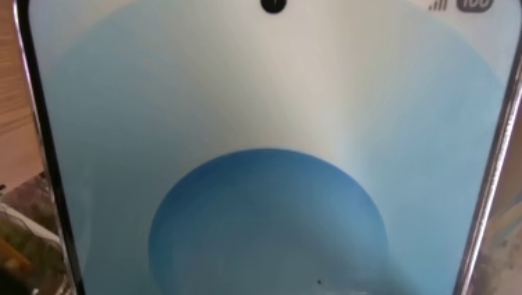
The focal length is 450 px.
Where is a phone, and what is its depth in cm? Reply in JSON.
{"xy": [276, 93], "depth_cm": 6.9}
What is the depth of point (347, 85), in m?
0.067
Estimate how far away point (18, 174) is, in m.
0.667
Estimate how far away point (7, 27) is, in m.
0.407
